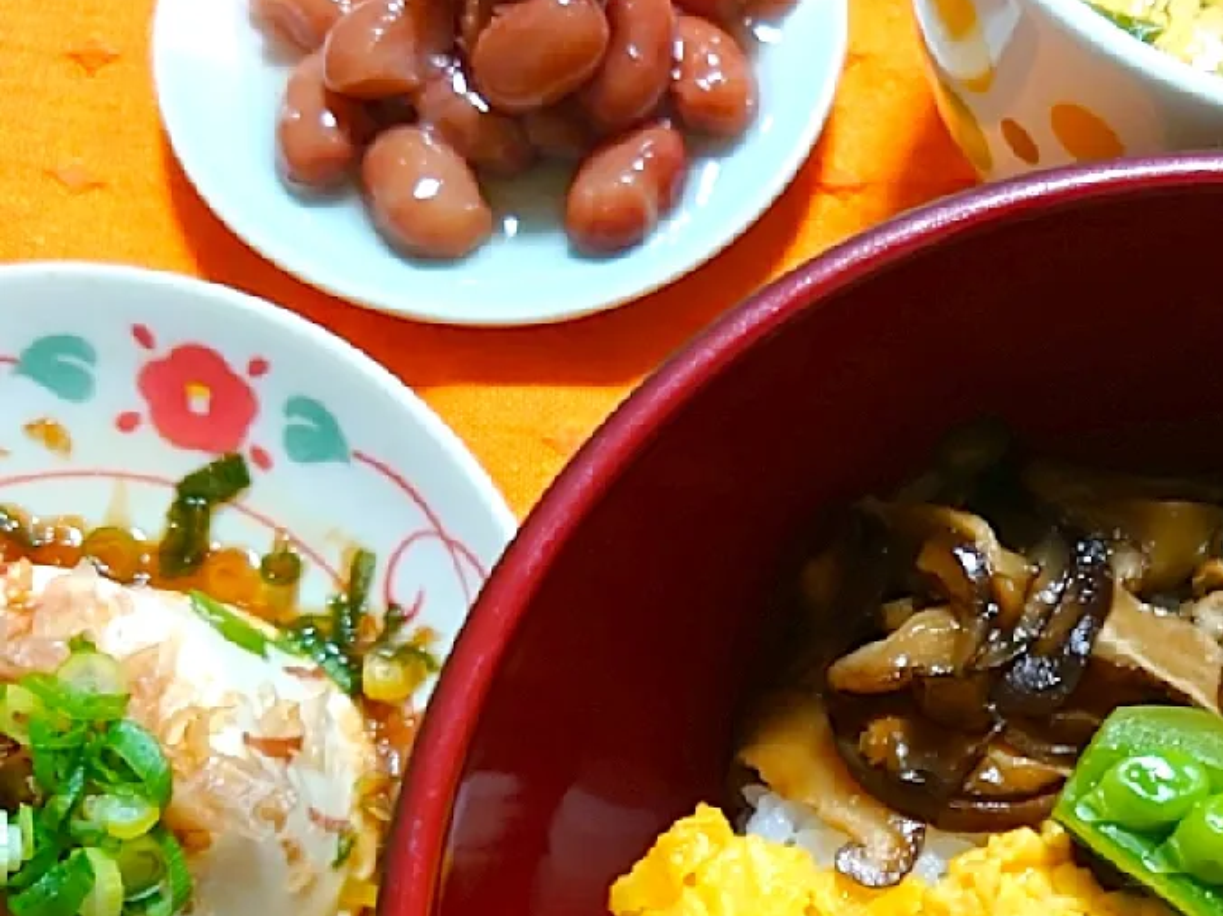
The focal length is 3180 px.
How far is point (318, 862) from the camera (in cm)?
37.9
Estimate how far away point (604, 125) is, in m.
0.403
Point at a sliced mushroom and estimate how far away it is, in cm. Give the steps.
Location: (828, 788)
Edges: (761, 709), (905, 875)
Span in the image = sqrt((905 - 761)^2 + (875 - 709)^2) = 220 px
True span: about 2.4 cm
Depth = focal length * true span / span in the image = 3180 * 2.4 / 220 = 34.7 cm
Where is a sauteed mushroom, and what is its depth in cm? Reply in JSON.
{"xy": [1138, 616], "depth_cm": 34.5}
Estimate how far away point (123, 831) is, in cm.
35.2
